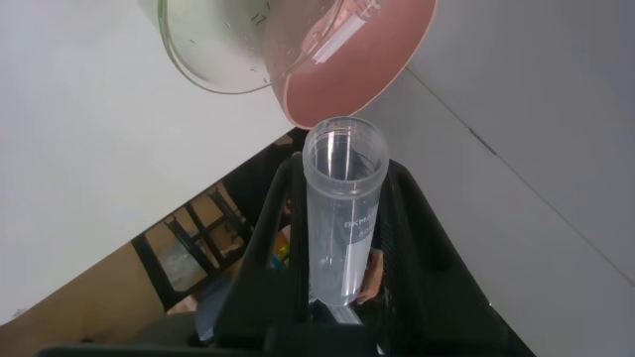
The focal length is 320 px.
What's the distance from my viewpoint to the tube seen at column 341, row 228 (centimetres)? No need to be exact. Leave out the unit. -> 12
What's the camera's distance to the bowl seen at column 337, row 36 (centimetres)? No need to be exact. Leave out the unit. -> 26
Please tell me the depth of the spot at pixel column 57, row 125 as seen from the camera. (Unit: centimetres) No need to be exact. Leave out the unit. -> 22
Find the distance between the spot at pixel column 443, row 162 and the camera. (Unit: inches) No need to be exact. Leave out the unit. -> 20
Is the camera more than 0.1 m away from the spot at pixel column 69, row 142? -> Yep
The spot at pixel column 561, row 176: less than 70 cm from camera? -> Yep
